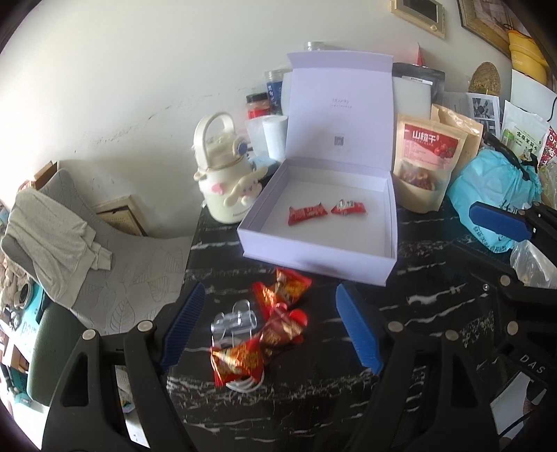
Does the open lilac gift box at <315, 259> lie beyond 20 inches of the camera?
No
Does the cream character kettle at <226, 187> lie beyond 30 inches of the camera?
No
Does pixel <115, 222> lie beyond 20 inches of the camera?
Yes
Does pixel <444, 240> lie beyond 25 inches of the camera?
No
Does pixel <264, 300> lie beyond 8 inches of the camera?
Yes
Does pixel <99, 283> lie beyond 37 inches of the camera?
No
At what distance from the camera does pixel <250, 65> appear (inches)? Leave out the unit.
19.2
